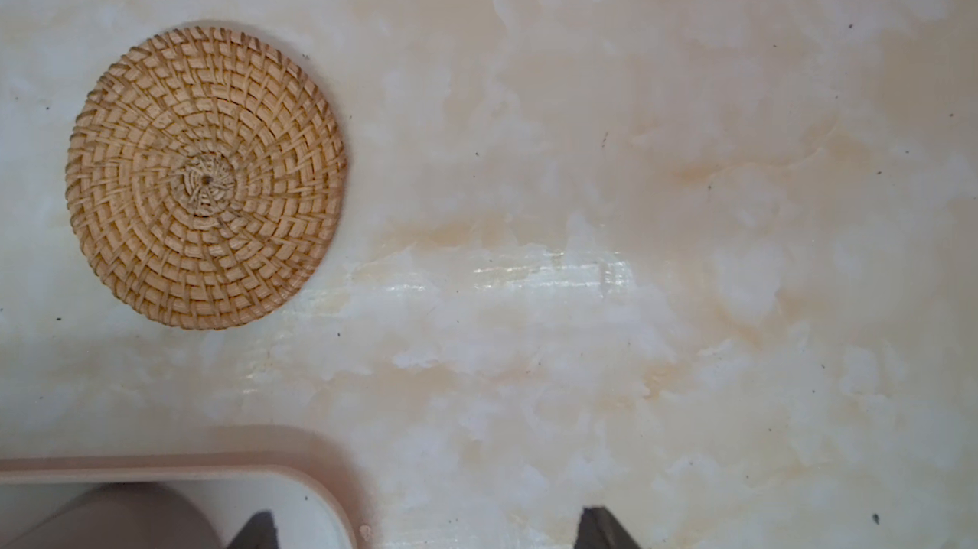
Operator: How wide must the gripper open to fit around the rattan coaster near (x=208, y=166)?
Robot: Approximately 10.7 centimeters.
